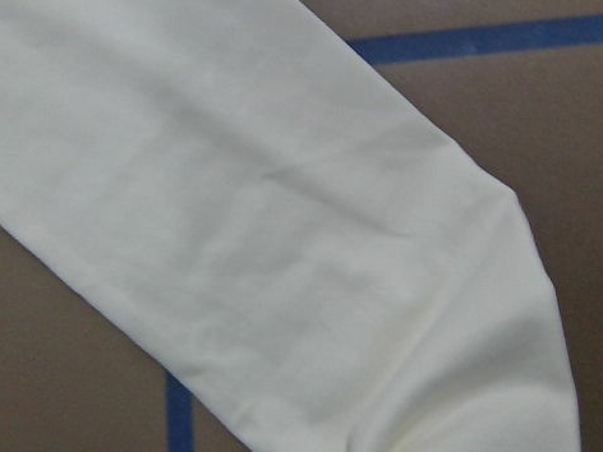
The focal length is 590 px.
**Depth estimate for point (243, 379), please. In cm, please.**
20.5 cm

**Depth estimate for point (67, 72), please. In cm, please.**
22.1 cm

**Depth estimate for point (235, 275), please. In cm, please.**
20.6 cm

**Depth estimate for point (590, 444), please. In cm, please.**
19.2 cm

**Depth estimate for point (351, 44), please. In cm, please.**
20.9 cm

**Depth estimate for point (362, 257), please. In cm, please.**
20.1 cm

